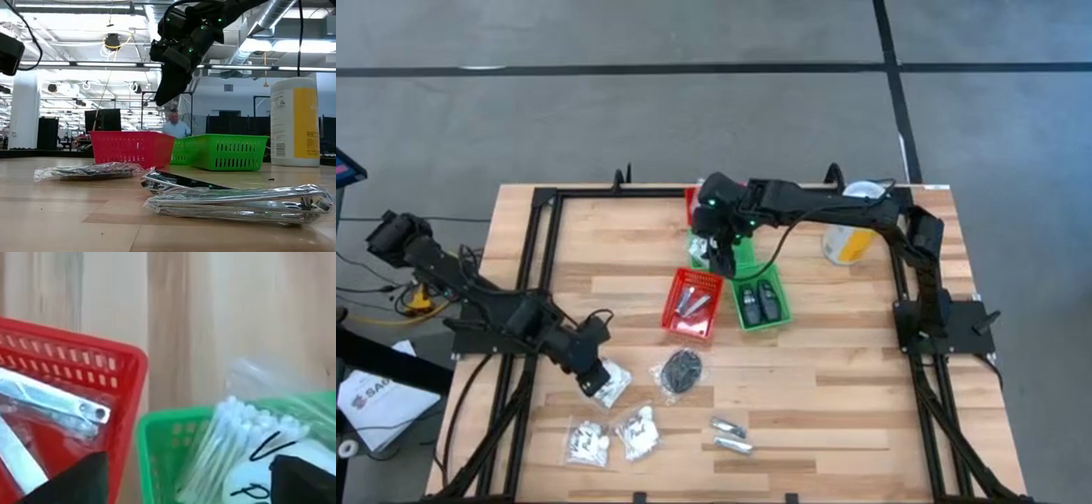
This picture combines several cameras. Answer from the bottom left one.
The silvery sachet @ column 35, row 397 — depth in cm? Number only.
23.4
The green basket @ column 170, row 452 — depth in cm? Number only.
21.4
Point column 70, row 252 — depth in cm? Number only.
27.6
